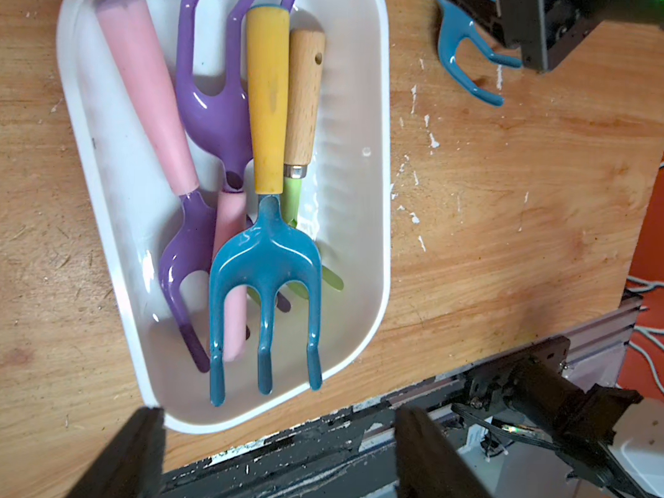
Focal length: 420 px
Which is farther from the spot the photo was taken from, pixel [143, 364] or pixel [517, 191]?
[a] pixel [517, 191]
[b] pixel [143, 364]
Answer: a
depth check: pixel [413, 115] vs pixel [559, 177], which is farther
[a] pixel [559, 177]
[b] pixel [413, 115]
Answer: a
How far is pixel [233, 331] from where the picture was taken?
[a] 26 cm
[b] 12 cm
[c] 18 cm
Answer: a
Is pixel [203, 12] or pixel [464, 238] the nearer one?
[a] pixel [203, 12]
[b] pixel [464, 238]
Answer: a
